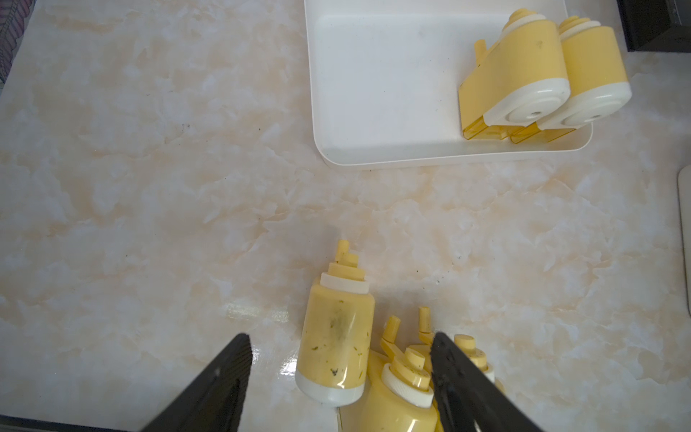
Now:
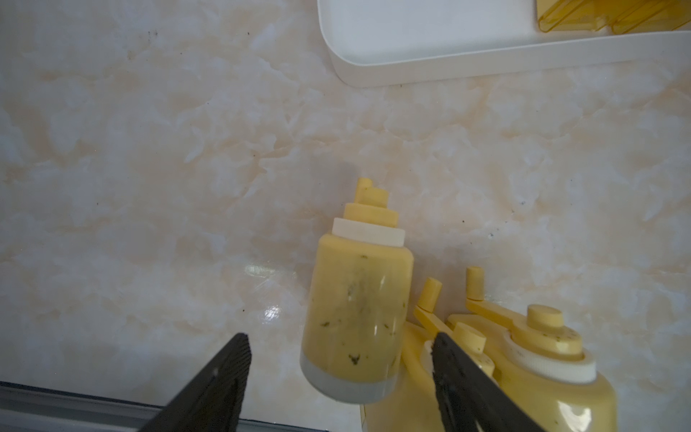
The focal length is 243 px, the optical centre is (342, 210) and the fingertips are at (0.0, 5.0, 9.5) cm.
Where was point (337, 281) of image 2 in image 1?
[323, 317]
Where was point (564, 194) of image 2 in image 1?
[488, 251]
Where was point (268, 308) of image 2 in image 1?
[264, 343]
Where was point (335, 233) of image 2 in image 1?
[322, 284]
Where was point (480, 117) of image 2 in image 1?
[427, 194]
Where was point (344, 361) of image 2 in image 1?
[327, 374]
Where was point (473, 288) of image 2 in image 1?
[423, 323]
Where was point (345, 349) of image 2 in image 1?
[328, 365]
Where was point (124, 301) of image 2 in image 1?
[141, 339]
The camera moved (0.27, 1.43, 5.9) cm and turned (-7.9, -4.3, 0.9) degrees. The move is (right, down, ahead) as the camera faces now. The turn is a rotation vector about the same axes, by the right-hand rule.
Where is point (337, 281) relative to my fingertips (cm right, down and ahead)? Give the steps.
Match in image 1: (323, 317)
Lens distortion: small
Without the rotation = (323, 317) rotated by (7.9, 4.3, -0.9) degrees = (343, 279)
Parallax in x = 343 - 337 = 6 px, too small to triangulate
Estimated depth: about 9.9 cm
Right of the camera: about -0.2 cm
Down from the camera: about 2.7 cm
Offset = (right, down, depth) - fingertips = (-0.2, 2.7, 9.9) - (0.0, 5.0, 9.5) = (-0.2, -2.3, 0.4) cm
If I closed now, would that point be between the fingertips? no
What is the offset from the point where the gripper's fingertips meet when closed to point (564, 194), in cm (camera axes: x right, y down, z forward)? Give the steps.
Match in image 1: (488, 251)
Lens distortion: small
Without the rotation = (488, 251) rotated by (7.9, 4.3, -0.9) degrees = (512, 216)
Parallax in x = 512 - 564 = -52 px
Pixels from centre = 512 - 342 = 170 px
Depth = (focal length * move right - pixels from centre * move ahead) / parallax = (243 * 0.27 - 170 * 5.9) / (-52) = (65.61 - 1003) / (-52) = -937.39 / (-52) = 18.0 cm
Right of the camera = (x - centre x) * depth / focal length = (564 - 342) * 18.0 / 243 = 16.4 cm
Down from the camera = (y - centre y) * depth / focal length = (194 - 210) * 18.0 / 243 = -1.2 cm
Offset = (right, down, depth) - fingertips = (16.4, -1.2, 18.0) - (0.0, 5.0, 9.5) = (16.4, -6.2, 8.5) cm
If I closed now, would that point be between the fingertips? no
